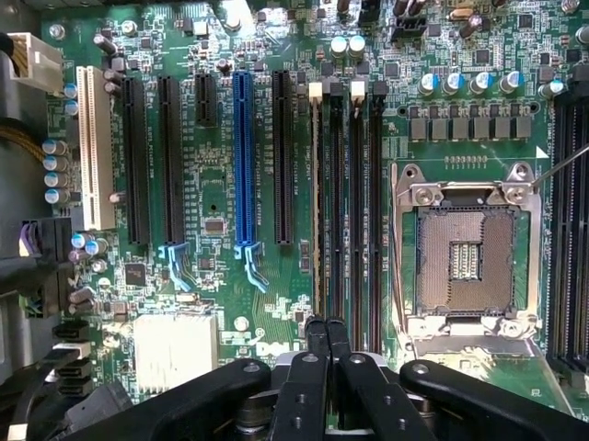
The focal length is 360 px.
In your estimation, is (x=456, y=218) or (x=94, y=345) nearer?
(x=456, y=218)

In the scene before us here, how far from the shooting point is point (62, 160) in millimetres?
202

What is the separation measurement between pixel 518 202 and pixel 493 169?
0.068ft

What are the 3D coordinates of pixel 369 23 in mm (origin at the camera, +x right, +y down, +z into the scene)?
(39, -105, 188)

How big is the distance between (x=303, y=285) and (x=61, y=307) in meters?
0.135

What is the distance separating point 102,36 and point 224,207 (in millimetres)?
113

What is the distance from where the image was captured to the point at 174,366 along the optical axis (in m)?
0.200

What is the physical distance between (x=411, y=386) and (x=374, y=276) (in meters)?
0.098

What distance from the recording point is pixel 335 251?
195mm

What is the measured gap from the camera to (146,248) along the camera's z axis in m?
0.206

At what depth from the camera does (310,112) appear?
17.6 cm

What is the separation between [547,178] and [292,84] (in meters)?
0.142

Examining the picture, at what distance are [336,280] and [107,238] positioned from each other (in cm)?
13.2

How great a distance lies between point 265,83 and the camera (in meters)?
0.194

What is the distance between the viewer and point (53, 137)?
20.5cm

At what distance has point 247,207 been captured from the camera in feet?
0.633

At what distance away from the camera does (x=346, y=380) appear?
10.0 cm

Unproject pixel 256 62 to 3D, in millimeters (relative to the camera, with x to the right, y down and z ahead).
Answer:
(-20, -87, 193)

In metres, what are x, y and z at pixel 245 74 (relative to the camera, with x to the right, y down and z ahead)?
(-0.025, -0.078, 0.187)

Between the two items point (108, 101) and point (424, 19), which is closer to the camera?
point (424, 19)

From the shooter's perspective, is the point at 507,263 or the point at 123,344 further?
the point at 123,344
